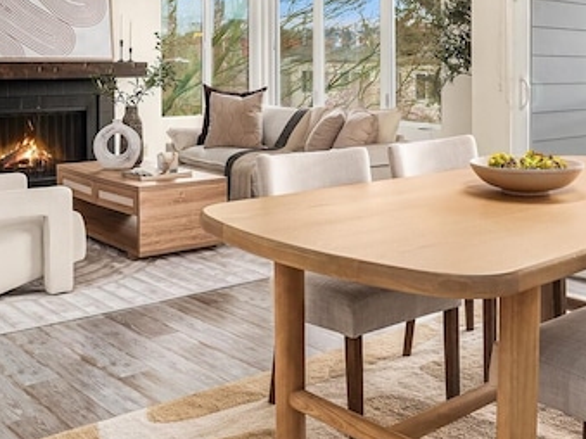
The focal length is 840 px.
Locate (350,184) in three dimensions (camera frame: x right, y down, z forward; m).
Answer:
(0.21, -0.13, 3.05)

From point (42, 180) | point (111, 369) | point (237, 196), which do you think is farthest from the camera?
point (42, 180)

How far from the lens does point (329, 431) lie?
109 inches

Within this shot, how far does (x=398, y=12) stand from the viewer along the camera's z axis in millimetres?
7829

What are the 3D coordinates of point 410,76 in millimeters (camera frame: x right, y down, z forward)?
(1102, -1338, 7773)

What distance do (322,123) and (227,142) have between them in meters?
1.15

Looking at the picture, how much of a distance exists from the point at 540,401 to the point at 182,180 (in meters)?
3.65

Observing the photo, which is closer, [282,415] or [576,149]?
[282,415]

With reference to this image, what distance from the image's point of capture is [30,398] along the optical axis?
3116 millimetres

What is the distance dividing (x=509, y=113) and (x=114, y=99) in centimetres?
406

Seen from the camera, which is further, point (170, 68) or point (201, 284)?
point (170, 68)

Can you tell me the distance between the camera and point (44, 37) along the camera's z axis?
290 inches

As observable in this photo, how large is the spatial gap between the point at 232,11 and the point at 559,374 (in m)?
7.53

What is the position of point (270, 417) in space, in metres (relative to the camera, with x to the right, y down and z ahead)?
(-0.07, 0.66, 2.85)

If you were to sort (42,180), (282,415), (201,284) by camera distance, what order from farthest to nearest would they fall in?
(42,180) > (201,284) > (282,415)

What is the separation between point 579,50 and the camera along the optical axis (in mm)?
5168

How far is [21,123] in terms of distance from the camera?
7.72 metres

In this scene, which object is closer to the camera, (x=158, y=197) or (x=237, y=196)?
(x=158, y=197)

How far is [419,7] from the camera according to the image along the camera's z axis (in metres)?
7.61

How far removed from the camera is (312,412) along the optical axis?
243cm

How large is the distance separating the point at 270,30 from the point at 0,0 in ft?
9.60

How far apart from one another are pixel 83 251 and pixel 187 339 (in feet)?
4.41

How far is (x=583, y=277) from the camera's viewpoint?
461 cm
